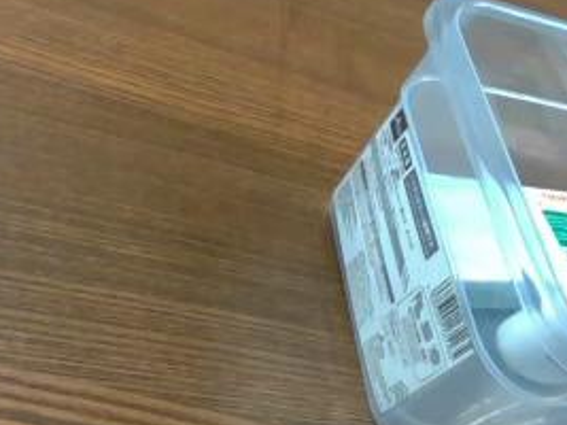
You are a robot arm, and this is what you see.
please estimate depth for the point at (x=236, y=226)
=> ~26.2 cm
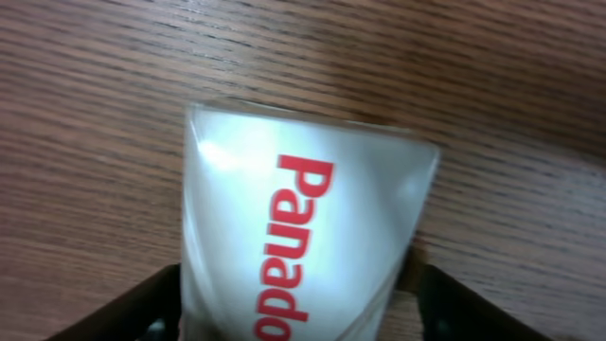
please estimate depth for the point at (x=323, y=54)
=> ~8.2 cm
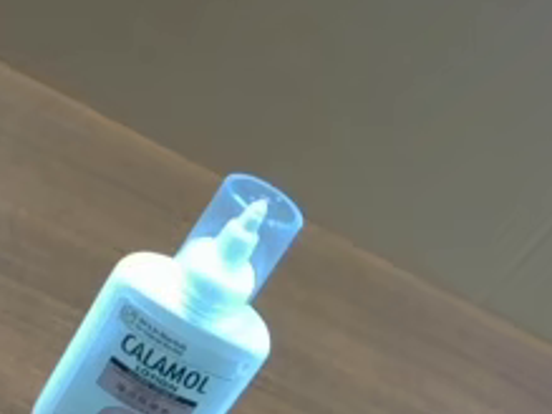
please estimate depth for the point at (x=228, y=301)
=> ~28.3 cm
